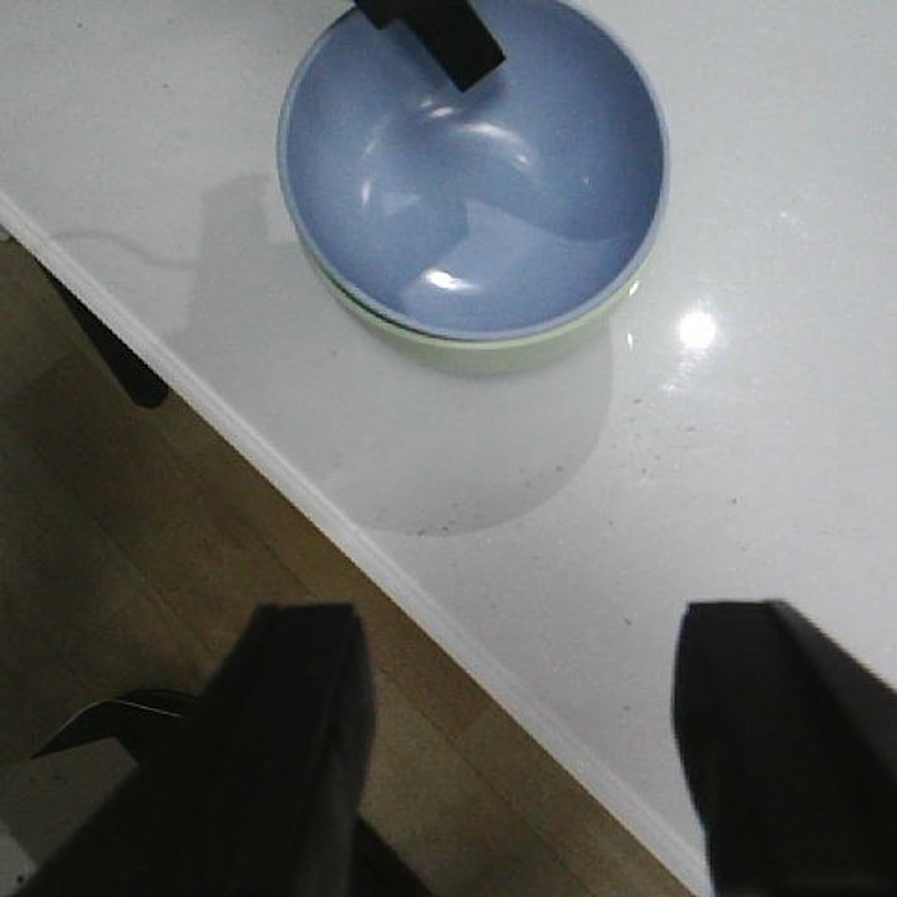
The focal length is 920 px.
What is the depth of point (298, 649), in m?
0.097
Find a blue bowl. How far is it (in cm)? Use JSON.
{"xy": [484, 213], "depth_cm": 37.5}
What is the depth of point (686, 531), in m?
0.337
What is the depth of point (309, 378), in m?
0.365
